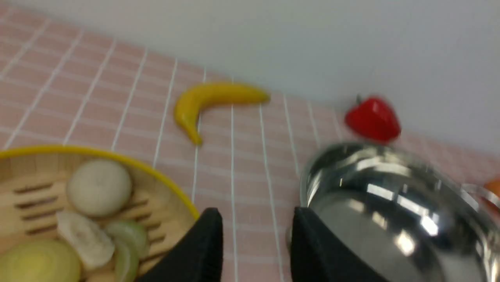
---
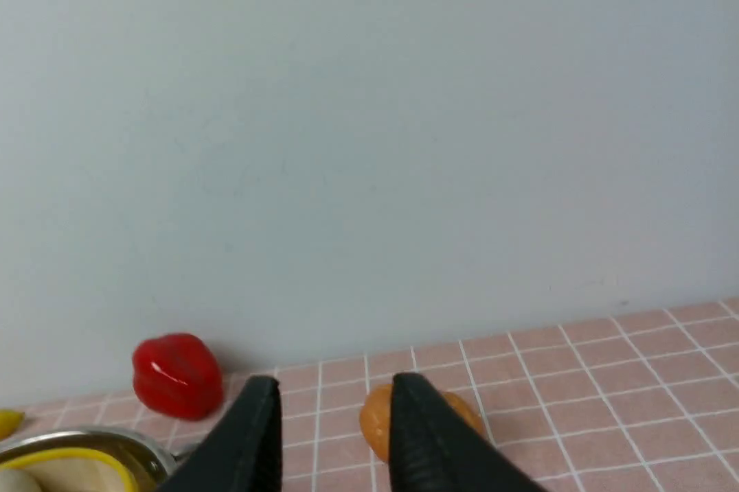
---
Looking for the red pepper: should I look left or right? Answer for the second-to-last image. right
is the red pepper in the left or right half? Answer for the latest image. left
